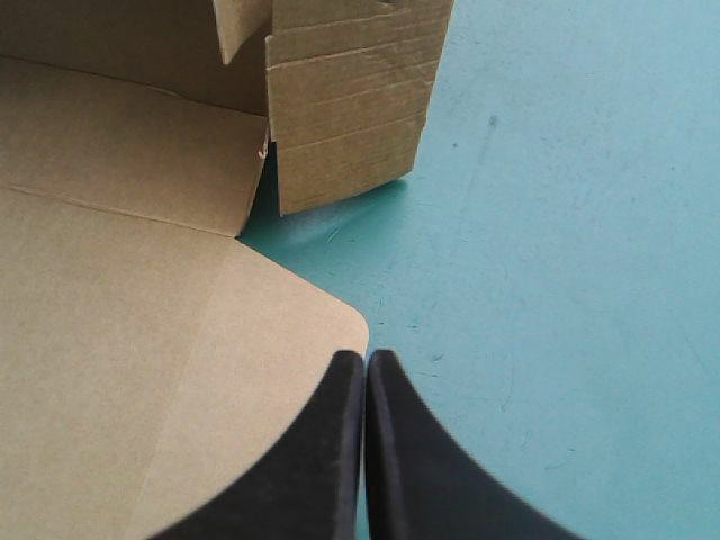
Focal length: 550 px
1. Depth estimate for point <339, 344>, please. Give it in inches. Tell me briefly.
Point <339, 344> has a depth from the camera of 12.9 inches.
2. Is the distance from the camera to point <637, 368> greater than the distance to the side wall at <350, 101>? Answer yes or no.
yes
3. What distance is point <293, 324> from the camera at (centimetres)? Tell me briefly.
Point <293, 324> has a depth from the camera of 33.1 centimetres.
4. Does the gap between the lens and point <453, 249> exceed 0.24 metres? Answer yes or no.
yes
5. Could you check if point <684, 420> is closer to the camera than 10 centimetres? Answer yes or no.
no
